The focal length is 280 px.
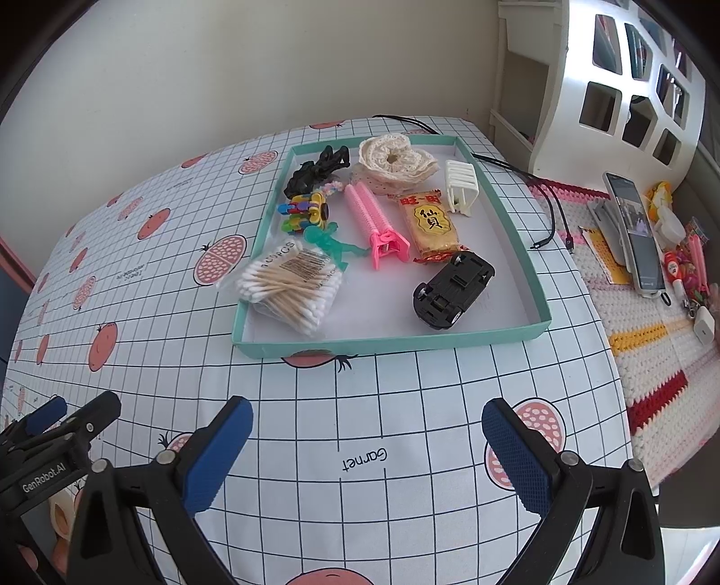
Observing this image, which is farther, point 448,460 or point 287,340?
point 287,340

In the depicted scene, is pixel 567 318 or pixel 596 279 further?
pixel 596 279

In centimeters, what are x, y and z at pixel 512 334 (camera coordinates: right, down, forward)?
(10.5, 1.1, 17.7)

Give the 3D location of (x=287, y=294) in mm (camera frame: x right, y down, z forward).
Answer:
(-55, -16, 189)

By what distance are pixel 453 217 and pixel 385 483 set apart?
0.246 m

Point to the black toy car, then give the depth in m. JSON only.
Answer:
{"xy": [455, 288], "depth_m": 0.190}

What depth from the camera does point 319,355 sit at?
20.2cm

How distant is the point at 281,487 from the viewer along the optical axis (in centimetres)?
15.6

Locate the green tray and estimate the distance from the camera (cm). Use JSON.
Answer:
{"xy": [511, 238], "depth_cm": 21.7}

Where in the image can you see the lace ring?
(396, 157)

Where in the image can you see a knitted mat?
[648, 315]

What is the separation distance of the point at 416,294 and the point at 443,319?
0.026 meters

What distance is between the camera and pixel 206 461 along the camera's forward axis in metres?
0.066

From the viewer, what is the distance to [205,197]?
1.114ft

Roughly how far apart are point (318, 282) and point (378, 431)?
0.361 feet

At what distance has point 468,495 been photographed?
0.144 meters

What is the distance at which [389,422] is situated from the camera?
174mm

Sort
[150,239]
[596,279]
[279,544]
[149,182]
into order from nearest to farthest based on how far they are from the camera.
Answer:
1. [279,544]
2. [596,279]
3. [150,239]
4. [149,182]

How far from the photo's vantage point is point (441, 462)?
0.157m

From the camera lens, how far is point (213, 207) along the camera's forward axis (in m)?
0.320

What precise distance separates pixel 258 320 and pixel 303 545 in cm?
17.8

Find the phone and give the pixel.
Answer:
(635, 234)

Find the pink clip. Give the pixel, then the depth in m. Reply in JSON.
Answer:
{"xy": [373, 221], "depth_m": 0.233}
